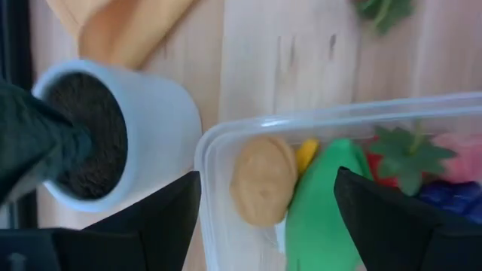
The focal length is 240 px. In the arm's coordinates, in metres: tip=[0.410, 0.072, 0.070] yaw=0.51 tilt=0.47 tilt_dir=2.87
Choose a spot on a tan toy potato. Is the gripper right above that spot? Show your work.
Tan toy potato: at (265, 175)
Going straight down, the gripper lands at: (281, 169)
Error right in the image ≈ -0.009 m
Error up in the image ≈ -0.004 m
Image right, in the arm's axes = (cos(yaw), sin(yaw)) = (cos(0.51), sin(0.51)) = (0.873, 0.488)
Image up, in the arm's axes = (-sin(yaw), cos(yaw)) = (-0.488, 0.873)
Move = error right * image right + error up * image up = -0.009 * (0.873, 0.488) + (-0.004) * (-0.488, 0.873) = (-0.006, -0.008) m
Goal = tip + move = (0.410, 0.072) + (-0.006, -0.008) = (0.404, 0.064) m
Length of the move = sqrt((-0.006)^2 + (-0.008)^2) = 0.010 m
Lined up (within 0.02 m)? 0.010 < 0.02, so yes
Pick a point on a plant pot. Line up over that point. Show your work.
Plant pot: at (156, 105)
Going straight down, the gripper lands at: (281, 169)
Error right in the image ≈ -0.077 m
Error up in the image ≈ 0.038 m
Image right, in the arm's axes = (cos(yaw), sin(yaw)) = (cos(0.51), sin(0.51)) = (0.873, 0.488)
Image up, in the arm's axes = (-sin(yaw), cos(yaw)) = (-0.488, 0.873)
Move = error right * image right + error up * image up = -0.077 * (0.873, 0.488) + 0.038 * (-0.488, 0.873) = (-0.086, -0.004) m
Goal = tip + move = (0.410, 0.072) + (-0.086, -0.004) = (0.324, 0.068) m
Length of the move = sqrt((-0.086)^2 + (-0.004)^2) = 0.086 m
Lined up before the move (within 0.02 m)? 0.086 >= 0.02, so no
